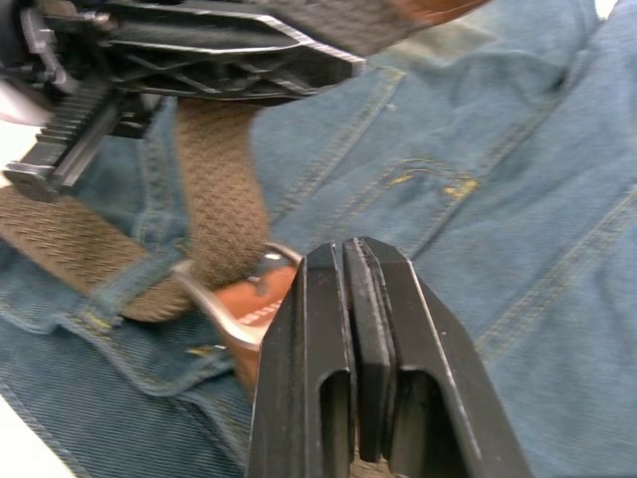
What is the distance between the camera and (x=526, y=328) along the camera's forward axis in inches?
6.37

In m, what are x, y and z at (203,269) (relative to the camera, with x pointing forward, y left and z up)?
(0.127, 0.037, -0.012)

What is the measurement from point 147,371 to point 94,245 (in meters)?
0.062

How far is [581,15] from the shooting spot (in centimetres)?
30.4

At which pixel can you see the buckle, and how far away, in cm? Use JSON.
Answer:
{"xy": [235, 300], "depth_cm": 12.5}

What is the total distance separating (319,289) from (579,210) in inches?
7.13

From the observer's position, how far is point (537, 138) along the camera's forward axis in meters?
0.225

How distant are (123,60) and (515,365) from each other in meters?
0.173

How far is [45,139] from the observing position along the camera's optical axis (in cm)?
10.2

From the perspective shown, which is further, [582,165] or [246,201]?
[582,165]

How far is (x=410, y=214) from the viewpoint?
20.0 cm

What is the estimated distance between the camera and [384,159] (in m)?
0.227

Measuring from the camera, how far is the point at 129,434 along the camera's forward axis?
15.1 cm

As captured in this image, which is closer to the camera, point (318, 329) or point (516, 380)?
point (318, 329)

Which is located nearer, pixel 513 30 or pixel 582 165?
pixel 582 165

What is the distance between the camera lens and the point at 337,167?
0.224 metres

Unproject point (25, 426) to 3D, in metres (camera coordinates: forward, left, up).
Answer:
(0.156, 0.118, -0.079)

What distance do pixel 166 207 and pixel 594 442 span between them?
0.211 m
